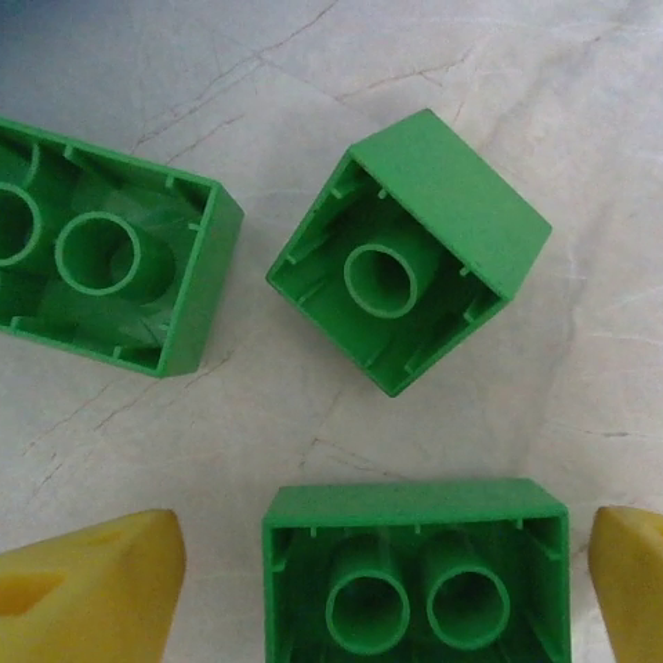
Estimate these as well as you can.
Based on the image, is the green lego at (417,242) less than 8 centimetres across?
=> yep
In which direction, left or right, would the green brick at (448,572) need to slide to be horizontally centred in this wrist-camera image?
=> left
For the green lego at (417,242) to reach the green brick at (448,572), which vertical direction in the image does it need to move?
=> down
